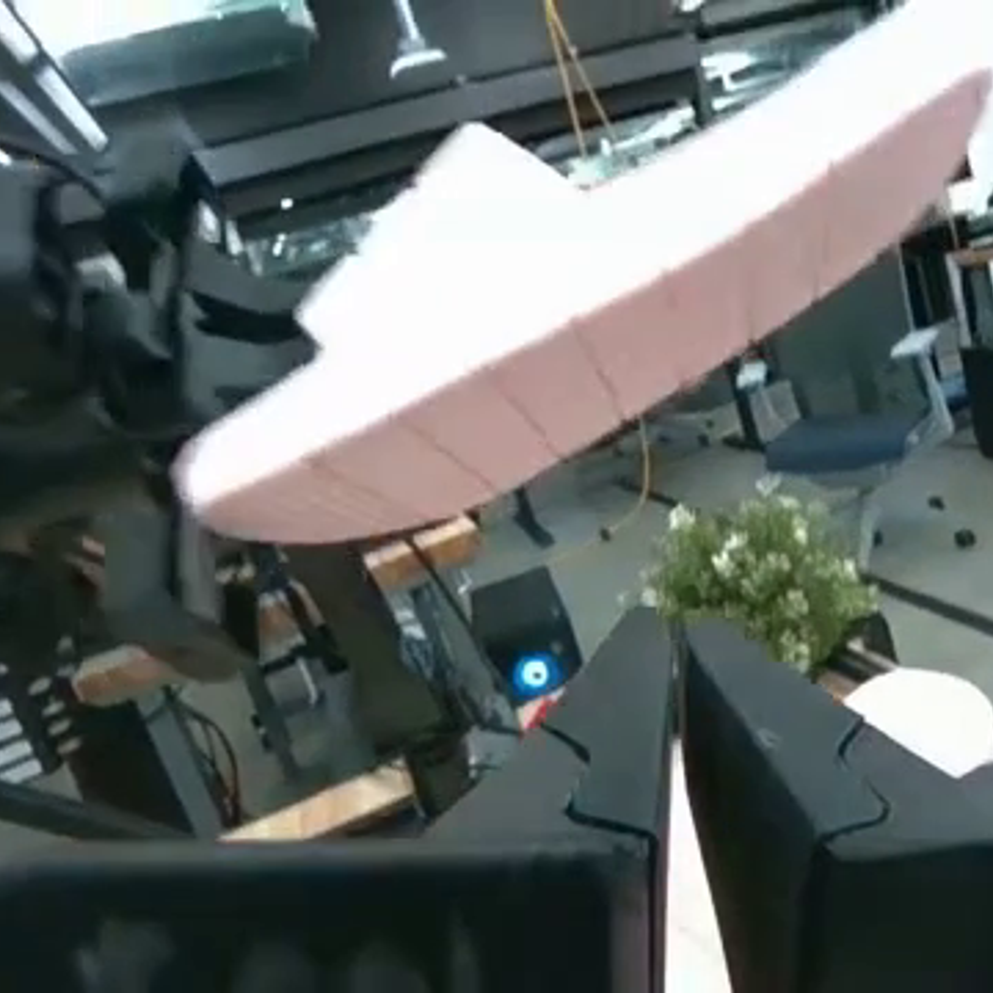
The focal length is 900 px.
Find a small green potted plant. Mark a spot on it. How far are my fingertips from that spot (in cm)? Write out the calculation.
Where the fingertips would meet: pixel (694, 641), depth ≈ 10.9 cm
Small green potted plant: pixel (757, 569), depth ≈ 65.1 cm
Ahead = object depth - fingertip depth = 65.1 - 10.9 = 54.2 cm
Right of the fingertips ≈ 9.8 cm
Down from the fingertips ≈ 4.0 cm
Total distance = sqrt(ahead^2 + right^2 + down^2) = sqrt(54.2^2 + 9.8^2 + 4.0^2) = 55.2 cm
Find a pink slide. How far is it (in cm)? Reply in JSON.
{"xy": [536, 302], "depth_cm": 21.1}
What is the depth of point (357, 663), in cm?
68.5
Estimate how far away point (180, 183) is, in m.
0.289
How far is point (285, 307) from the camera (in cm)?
27.6
